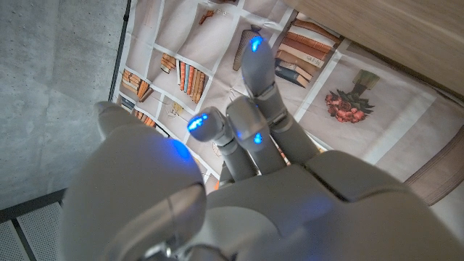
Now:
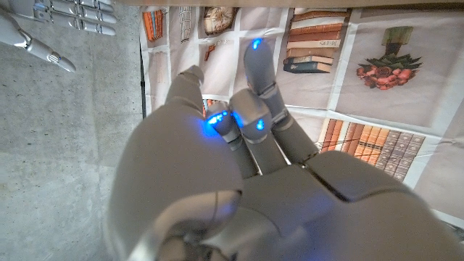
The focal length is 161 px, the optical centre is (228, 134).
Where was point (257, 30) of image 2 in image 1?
[259, 16]
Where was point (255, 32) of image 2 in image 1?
[256, 18]
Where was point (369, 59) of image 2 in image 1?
[339, 90]
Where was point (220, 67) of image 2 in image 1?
[213, 37]
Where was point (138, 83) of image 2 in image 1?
[121, 14]
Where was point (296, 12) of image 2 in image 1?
[298, 17]
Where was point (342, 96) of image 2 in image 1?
[307, 113]
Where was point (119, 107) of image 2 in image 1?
[91, 33]
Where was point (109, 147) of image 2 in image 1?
[68, 73]
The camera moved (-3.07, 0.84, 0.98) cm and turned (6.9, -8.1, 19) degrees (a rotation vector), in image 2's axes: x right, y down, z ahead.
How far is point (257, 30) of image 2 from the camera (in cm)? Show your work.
In image 1: (259, 16)
Lens distortion: small, but non-square pixels can throw off triangulation
Depth by eye: about 50.5 cm
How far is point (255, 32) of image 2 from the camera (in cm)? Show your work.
In image 1: (256, 18)
Lens distortion: small, but non-square pixels can throw off triangulation
Depth by eye: about 51.0 cm
